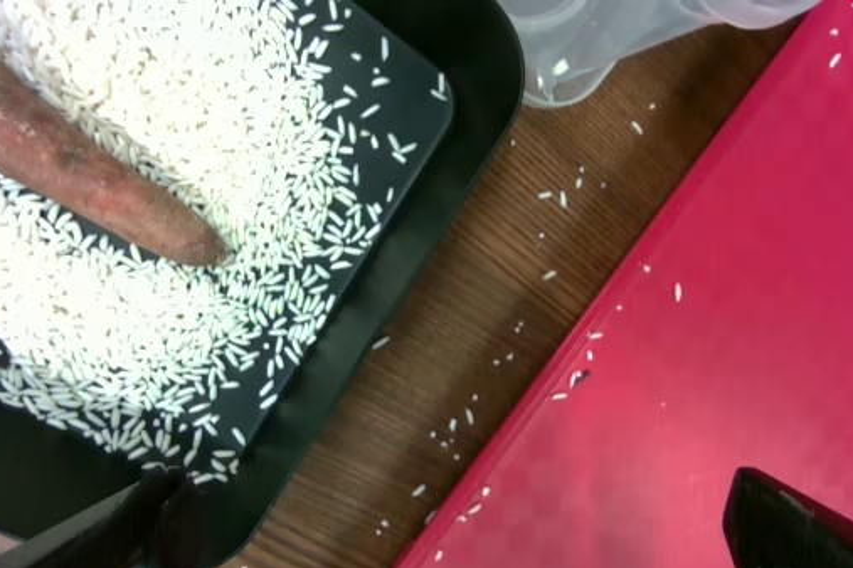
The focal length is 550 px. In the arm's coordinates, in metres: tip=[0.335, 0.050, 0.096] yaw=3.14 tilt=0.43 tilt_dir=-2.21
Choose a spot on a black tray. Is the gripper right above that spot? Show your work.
Black tray: at (17, 473)
Where the gripper would land: (383, 364)
Gap right in the picture ≈ -0.107 m
Gap up in the picture ≈ -0.022 m
Picture right, in the arm's axes = (cos(yaw), sin(yaw)) = (cos(3.14), sin(3.14)) = (-1.000, 0.002)
Picture up, in the arm's axes = (-sin(yaw), cos(yaw)) = (-0.002, -1.000)
Move = gap right × picture right + gap up × picture up = -0.107 × (-1.000, 0.002) + (-0.022) × (-0.002, -1.000) = (0.107, 0.022) m
New position = tip + move = (0.335, 0.050) + (0.107, 0.022) = (0.442, 0.072) m
Length of the move = √(0.107² + 0.022²) = 0.109 m
Lined up (within 0.02 m)? 0.109 ≥ 0.02, so no
